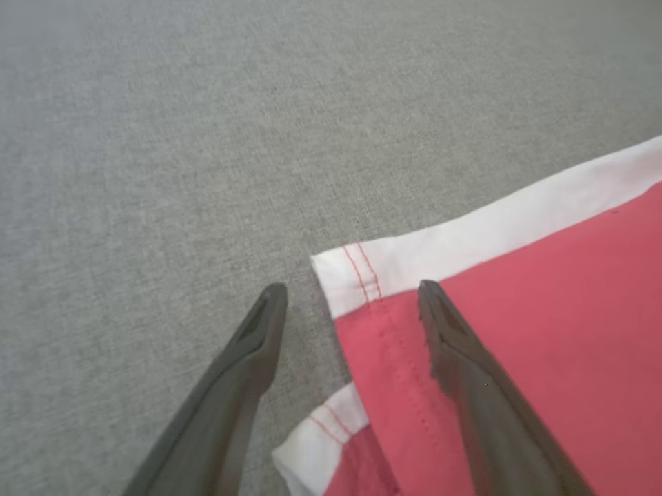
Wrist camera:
Query: Who's farther from the camera here, point [380, 317] or point [116, 27]?
Result: Point [116, 27], I'd say.
Query: What's the distance to point [214, 153] from the camera position?
Result: I'd estimate 135 millimeters.
Query: Calculate the distance from point [140, 51] to point [47, 313].
Result: roughly 126 millimeters
Query: I need the actual distance from point [103, 266] to point [380, 317], not the on-screen one.
Result: Approximately 90 millimeters.
Query: Would point [47, 313] be more than 200 millimeters from the camera in this shot? (Y/N)
Result: N.
Query: Could you figure out which of point [103, 266] and point [140, 51] is farther away?
Result: Farther: point [140, 51]
Query: Q: distance between point [214, 153] and point [363, 390]?
Result: roughly 103 millimeters
Query: Tell me the distance from the viewpoint to point [363, 390].
Result: Its depth is about 94 millimeters.
